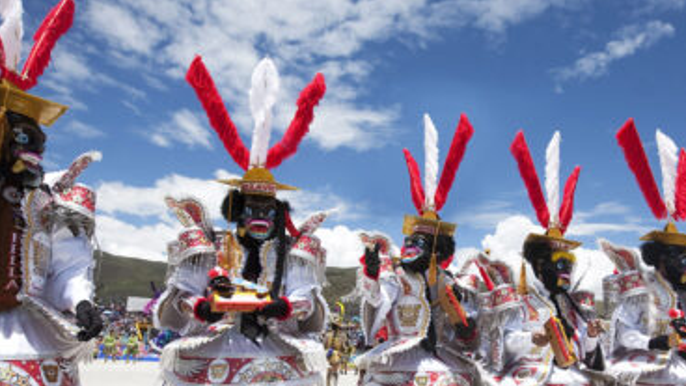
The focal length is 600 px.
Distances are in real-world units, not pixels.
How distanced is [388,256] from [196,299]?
1580 mm

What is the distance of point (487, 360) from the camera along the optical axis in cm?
471

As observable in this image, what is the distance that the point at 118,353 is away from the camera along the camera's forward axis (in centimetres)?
3233

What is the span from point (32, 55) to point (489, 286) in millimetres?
3541

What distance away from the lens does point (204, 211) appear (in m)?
4.31

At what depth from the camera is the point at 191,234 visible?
13.7 feet

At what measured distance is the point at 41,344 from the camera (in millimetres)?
3205

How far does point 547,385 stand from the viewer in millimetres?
4248

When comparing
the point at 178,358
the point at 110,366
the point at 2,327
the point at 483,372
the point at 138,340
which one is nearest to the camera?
the point at 2,327

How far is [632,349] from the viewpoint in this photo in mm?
4463

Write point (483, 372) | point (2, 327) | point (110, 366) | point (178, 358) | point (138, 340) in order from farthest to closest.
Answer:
point (138, 340) > point (110, 366) > point (483, 372) > point (178, 358) > point (2, 327)

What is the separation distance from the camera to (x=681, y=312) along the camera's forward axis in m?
4.37

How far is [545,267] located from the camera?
15.8 feet

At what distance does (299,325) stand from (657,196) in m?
3.22

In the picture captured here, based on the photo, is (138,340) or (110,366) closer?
(110,366)

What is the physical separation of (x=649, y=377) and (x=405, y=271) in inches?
83.2

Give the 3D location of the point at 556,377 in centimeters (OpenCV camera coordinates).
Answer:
(163, 140, 425)

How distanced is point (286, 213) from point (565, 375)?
95.4 inches

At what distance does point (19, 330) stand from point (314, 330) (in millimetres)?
1772

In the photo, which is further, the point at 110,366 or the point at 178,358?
the point at 110,366

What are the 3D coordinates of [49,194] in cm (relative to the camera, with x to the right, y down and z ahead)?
(-160, 3, 357)

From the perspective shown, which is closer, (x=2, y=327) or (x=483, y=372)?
(x=2, y=327)

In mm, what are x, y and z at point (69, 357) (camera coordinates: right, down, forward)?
(-1427, 884, 3321)
